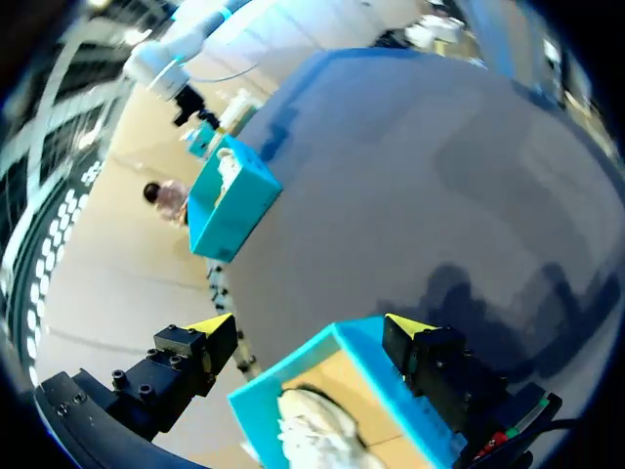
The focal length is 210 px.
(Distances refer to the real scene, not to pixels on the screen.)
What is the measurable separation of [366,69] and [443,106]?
0.340 metres

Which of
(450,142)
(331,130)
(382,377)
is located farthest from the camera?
(331,130)

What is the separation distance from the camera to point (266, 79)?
5.634 feet

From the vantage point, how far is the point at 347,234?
39.3 cm

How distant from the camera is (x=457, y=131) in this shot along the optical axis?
0.930 ft

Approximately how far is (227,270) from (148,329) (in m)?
1.318

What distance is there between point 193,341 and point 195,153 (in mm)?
2012

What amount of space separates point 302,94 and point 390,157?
0.552 metres

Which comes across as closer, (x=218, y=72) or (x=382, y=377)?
(x=382, y=377)

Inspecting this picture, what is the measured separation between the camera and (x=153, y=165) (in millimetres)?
2047

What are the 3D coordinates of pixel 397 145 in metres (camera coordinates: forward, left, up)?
(0.365, -0.179, 0.193)

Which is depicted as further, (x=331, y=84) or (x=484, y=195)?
(x=331, y=84)

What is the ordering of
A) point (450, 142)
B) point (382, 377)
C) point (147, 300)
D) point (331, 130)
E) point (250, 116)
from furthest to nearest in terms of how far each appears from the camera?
point (250, 116), point (147, 300), point (331, 130), point (450, 142), point (382, 377)

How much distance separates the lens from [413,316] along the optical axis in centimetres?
27.4

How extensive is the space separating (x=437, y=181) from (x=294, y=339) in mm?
417

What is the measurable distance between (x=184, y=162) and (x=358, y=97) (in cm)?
259.3

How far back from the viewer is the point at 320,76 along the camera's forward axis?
2.105 feet

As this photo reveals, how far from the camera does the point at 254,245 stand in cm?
57.5

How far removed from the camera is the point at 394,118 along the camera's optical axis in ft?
1.266

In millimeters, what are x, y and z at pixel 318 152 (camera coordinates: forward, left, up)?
(509, -22, 227)

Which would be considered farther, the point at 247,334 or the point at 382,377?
the point at 247,334

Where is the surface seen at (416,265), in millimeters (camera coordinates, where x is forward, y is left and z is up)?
(294, -167, -41)

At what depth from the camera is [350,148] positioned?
0.445 metres
